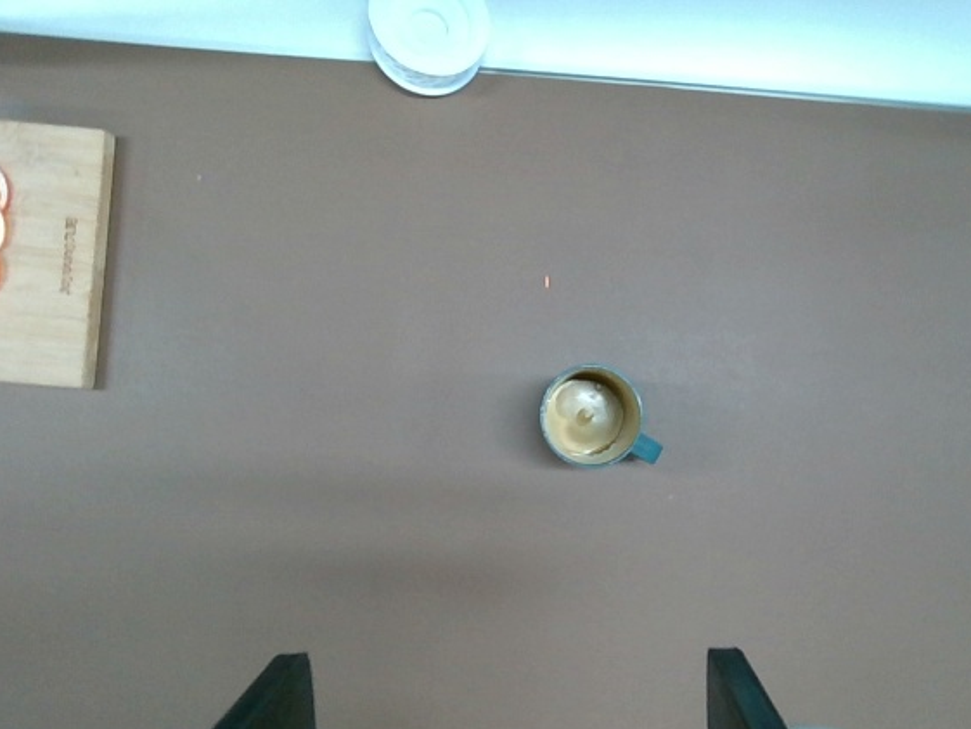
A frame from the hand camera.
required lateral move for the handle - right
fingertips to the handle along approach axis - 44cm
